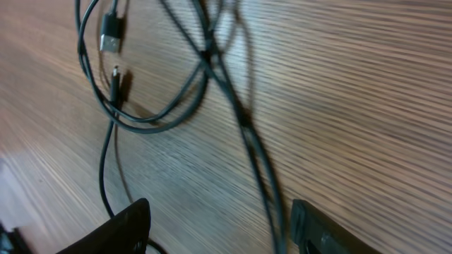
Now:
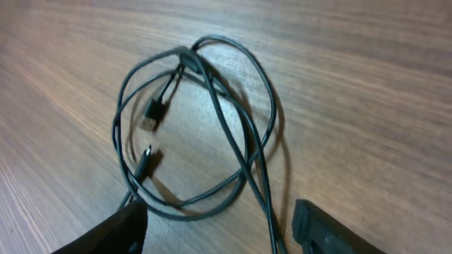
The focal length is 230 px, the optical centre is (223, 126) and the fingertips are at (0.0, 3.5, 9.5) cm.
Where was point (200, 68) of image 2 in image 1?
out of view
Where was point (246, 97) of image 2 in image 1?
out of view
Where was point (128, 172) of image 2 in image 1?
[104, 100]
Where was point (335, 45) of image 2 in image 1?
out of view
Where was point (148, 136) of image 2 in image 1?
[115, 58]
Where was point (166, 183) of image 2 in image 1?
[140, 102]
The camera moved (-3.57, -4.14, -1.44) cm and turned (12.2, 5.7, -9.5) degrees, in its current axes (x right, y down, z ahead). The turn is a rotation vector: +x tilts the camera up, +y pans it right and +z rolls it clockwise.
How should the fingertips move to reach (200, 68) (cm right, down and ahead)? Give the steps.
Same point in image 1: out of view, so can't triangulate
Depth ≈ 17.8 cm
Right of the camera = (x − centre x) × depth ÷ focal length = (200 − 223) × 17.8 ÷ 230 = -1.8 cm
Down from the camera = (y − centre y) × depth ÷ focal length = (68 − 126) × 17.8 ÷ 230 = -4.5 cm
From the fingertips = (right, down, depth) − fingertips = (-1.8, -4.5, 17.8) − (0.0, 3.5, 9.5) = (-1.8, -8.0, 8.3) cm
Between the fingers? no
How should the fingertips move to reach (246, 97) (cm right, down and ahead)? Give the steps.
Same point in image 1: out of view, so can't triangulate
Depth ≈ 16.8 cm
Right of the camera = (x − centre x) × depth ÷ focal length = (246 − 223) × 16.8 ÷ 230 = 1.7 cm
Down from the camera = (y − centre y) × depth ÷ focal length = (97 − 126) × 16.8 ÷ 230 = -2.1 cm
From the fingertips = (right, down, depth) − fingertips = (1.7, -2.1, 16.8) − (0.0, 3.5, 9.5) = (1.7, -5.6, 7.3) cm
Between the fingers? no
